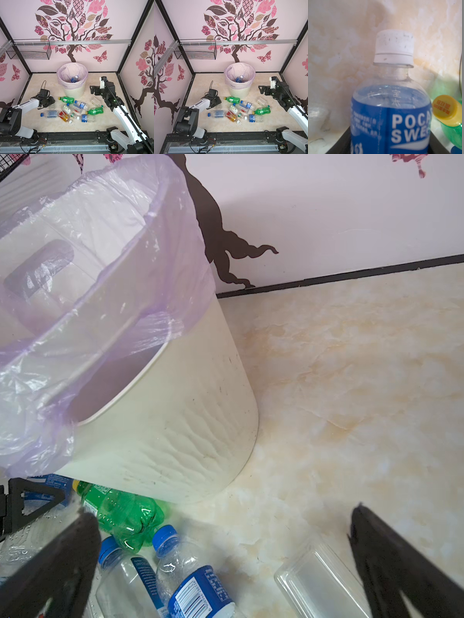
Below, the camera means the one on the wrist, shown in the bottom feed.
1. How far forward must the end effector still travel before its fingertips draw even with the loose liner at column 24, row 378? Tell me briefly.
Approx. 46 millimeters.
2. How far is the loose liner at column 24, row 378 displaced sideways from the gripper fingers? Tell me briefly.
Looks like 91 millimeters to the left.
